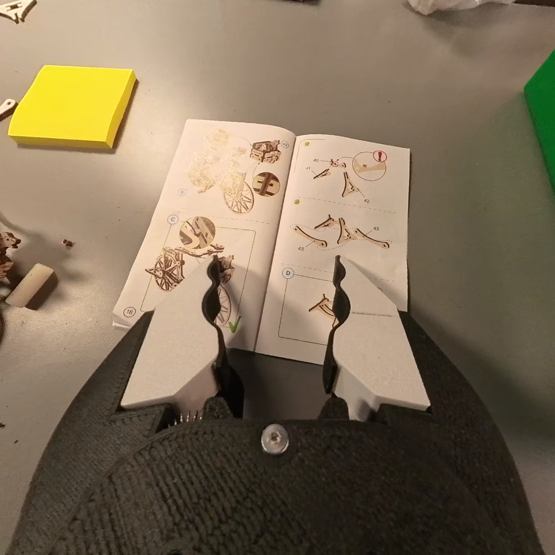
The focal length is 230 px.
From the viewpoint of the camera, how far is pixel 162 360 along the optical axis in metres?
0.072

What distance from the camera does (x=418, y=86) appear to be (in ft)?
0.649

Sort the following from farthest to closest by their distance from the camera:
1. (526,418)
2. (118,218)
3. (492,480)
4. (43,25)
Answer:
(43,25) → (118,218) → (526,418) → (492,480)

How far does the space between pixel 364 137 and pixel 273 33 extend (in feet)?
0.473

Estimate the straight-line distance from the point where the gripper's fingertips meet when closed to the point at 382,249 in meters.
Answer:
0.071

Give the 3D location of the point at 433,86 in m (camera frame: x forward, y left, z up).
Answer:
(0.198, -0.133, 0.162)

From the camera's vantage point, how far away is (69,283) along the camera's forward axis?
152mm

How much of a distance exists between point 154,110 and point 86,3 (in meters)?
0.168

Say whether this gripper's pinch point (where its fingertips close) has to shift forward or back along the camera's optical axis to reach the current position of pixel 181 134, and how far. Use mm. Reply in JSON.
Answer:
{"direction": "forward", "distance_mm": 33}

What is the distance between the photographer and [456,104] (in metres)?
0.191

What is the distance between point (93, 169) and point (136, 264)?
0.296ft

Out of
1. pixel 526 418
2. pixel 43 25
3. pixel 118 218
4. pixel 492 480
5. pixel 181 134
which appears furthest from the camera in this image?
pixel 43 25

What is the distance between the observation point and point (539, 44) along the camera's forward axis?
21.0 cm

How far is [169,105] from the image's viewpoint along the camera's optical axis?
0.638 feet

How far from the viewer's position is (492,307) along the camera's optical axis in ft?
0.473

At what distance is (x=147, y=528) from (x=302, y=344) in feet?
0.346

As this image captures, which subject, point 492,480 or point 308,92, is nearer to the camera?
point 492,480

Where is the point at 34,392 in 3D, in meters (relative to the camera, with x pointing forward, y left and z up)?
(0.133, 0.139, -0.066)

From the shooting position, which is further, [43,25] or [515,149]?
[43,25]

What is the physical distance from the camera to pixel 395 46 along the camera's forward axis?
0.212 metres

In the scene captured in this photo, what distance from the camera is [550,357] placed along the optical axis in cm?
13.5

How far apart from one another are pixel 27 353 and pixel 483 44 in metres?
0.429

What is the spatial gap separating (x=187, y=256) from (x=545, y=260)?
235mm

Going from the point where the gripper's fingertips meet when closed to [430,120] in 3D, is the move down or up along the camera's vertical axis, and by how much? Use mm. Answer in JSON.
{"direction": "up", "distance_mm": 112}

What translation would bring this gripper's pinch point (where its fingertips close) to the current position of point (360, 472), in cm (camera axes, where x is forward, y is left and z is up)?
(-10.8, -1.6, -5.1)

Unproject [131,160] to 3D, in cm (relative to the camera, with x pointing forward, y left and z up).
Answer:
(17.9, 11.2, 9.0)

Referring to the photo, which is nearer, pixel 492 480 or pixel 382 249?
pixel 492 480
